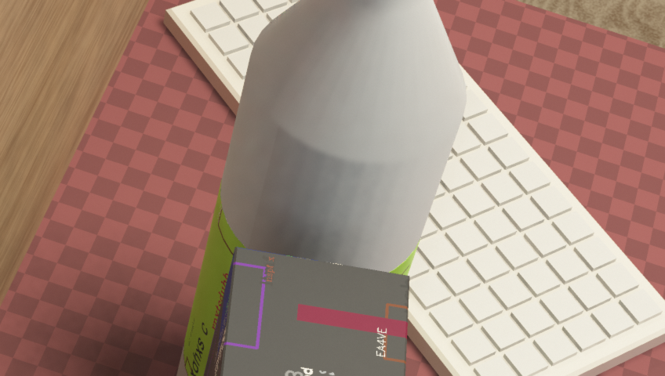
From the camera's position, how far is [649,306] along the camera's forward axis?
3.527ft

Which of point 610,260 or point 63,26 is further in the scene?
point 610,260

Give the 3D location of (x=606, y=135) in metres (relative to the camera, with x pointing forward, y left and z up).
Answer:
(1.173, -0.152, 0.029)

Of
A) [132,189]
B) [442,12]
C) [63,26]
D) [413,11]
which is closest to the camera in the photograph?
[413,11]

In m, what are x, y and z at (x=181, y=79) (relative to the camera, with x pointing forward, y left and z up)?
(1.140, 0.082, 0.059)

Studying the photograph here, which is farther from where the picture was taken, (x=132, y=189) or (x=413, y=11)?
(x=132, y=189)

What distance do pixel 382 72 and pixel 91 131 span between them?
0.340 meters

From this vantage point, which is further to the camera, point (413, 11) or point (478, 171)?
point (478, 171)

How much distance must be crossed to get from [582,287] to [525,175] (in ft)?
0.251

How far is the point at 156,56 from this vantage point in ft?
3.763

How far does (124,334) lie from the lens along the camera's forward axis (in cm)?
102.3

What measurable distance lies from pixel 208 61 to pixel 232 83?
0.79 inches

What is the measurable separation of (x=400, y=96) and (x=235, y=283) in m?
0.095

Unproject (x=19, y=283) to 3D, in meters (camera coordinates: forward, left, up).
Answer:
(1.031, 0.153, -0.047)

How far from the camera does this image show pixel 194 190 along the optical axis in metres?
1.090

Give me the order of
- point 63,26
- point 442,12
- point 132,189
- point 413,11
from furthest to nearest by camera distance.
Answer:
point 442,12
point 132,189
point 63,26
point 413,11

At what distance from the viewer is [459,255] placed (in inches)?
42.41

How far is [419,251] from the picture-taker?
1072mm

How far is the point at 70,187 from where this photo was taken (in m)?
1.076

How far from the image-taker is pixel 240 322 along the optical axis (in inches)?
31.26

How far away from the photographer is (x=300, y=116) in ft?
2.649

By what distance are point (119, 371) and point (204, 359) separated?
8.2 centimetres

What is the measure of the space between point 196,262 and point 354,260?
0.716 ft
